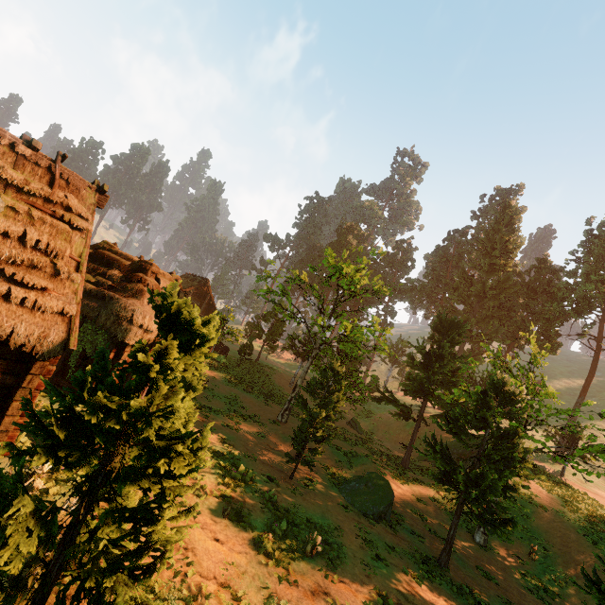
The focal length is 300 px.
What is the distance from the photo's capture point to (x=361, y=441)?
27.3 metres

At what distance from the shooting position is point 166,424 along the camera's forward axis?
5.13 metres

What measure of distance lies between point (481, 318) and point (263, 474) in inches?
1556

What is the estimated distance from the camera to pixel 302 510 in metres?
12.5

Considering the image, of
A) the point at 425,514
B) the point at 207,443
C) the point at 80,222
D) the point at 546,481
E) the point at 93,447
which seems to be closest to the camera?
the point at 93,447

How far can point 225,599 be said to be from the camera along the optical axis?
7.28 meters

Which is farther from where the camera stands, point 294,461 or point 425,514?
point 425,514

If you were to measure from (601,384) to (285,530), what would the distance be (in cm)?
8331

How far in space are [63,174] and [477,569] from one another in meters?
23.5

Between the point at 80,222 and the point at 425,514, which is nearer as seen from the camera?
the point at 80,222

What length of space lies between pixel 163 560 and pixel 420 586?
1178 cm

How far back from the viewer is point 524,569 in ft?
53.2

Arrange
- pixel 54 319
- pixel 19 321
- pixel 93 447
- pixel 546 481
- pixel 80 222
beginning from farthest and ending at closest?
pixel 546 481 → pixel 80 222 → pixel 54 319 → pixel 19 321 → pixel 93 447

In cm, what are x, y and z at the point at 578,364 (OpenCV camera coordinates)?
(6940, 1559, 7619)

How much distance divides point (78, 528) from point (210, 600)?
4.88 m

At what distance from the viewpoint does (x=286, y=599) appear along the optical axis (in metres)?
8.02

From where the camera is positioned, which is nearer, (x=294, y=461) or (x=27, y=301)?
(x=27, y=301)

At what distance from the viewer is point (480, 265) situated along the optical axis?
46219 millimetres

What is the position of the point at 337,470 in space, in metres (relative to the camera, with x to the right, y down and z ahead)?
(2.13, 10.36, 18.67)

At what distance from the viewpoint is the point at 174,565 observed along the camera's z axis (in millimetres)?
7531

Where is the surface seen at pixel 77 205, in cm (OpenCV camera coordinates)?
(-735, -316, 987)

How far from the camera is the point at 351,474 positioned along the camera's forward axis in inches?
741

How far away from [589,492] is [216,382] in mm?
33943
